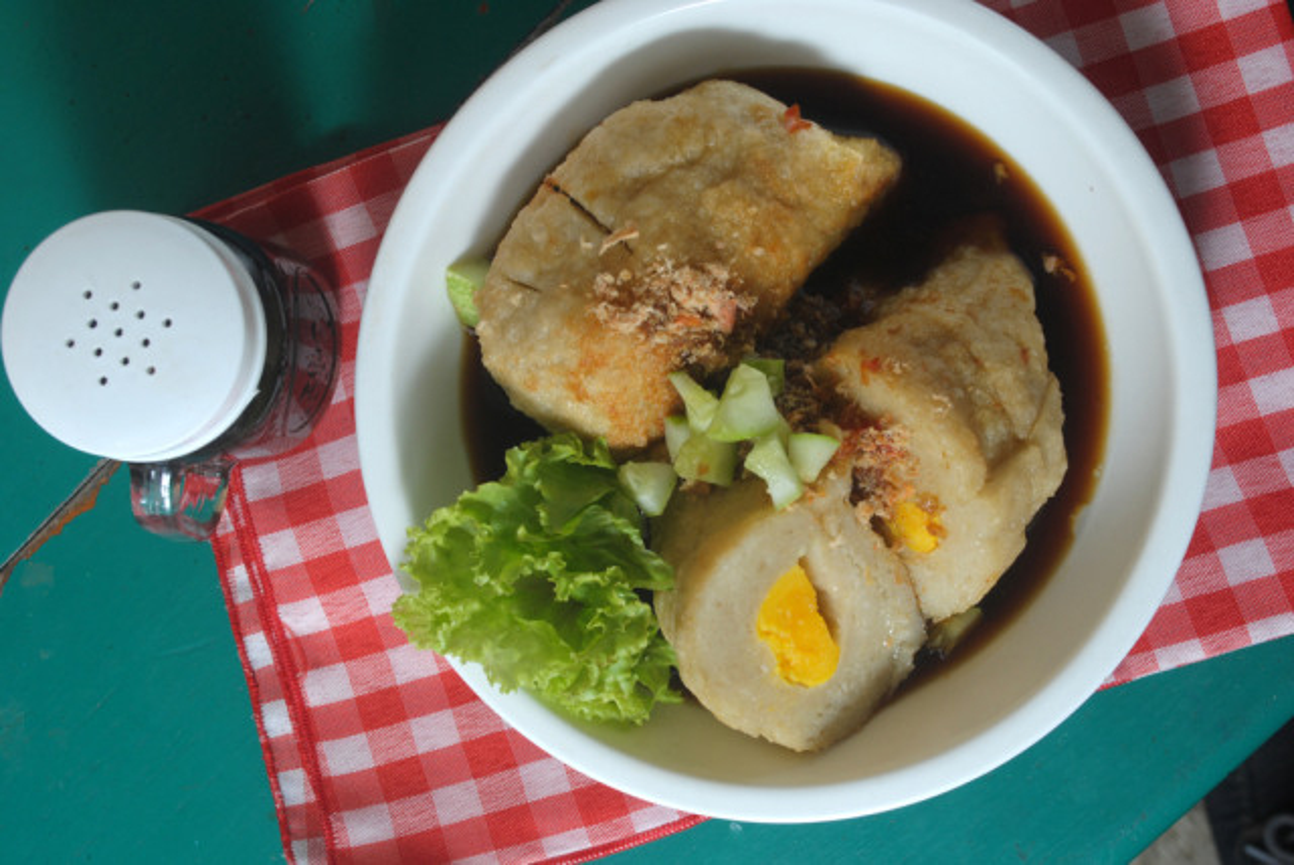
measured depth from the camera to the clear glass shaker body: 33 cm
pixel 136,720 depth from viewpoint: 38 cm
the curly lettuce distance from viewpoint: 29 cm
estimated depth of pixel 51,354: 30 cm
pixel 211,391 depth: 30 cm
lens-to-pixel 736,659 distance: 29 cm
